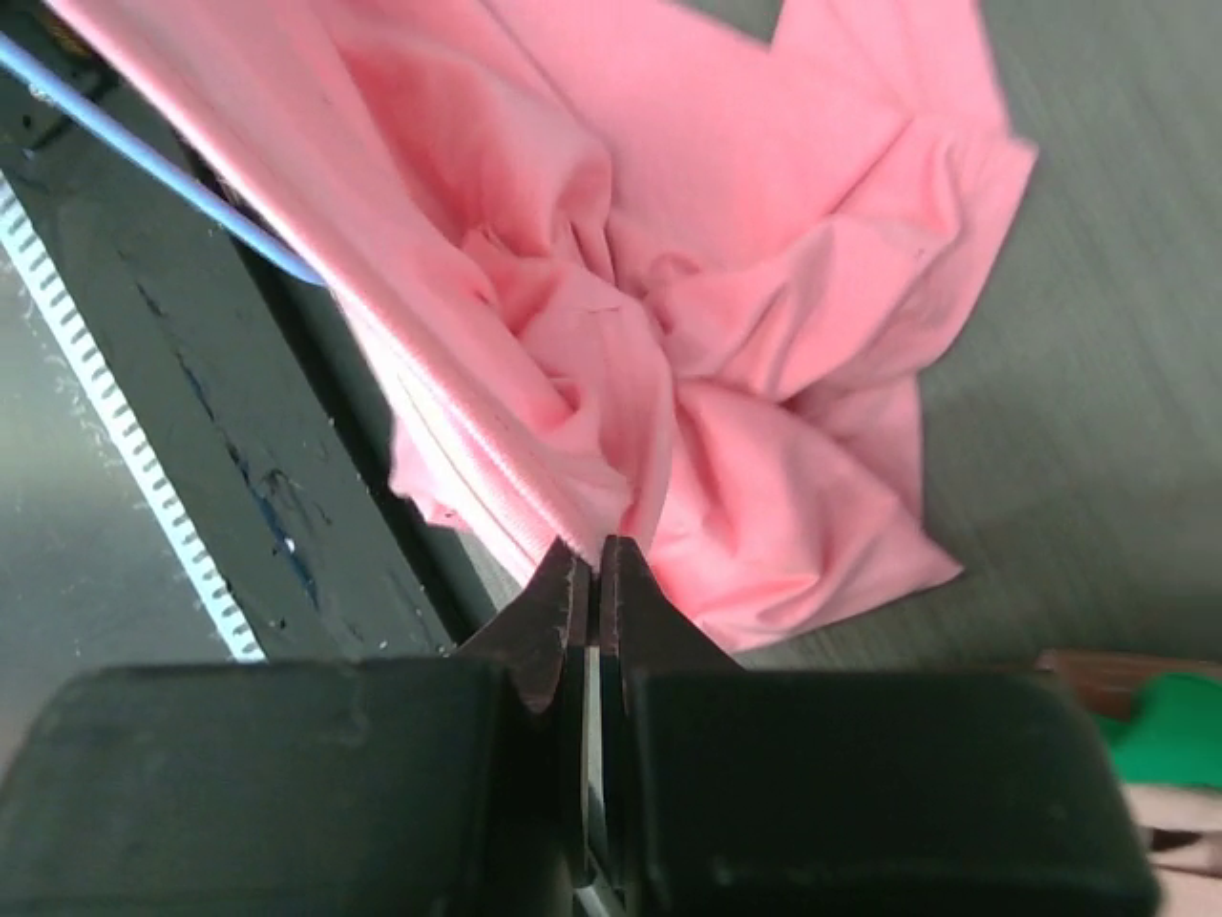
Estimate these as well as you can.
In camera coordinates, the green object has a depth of 14.7 centimetres.
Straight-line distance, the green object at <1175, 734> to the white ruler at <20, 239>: 51.7 centimetres.
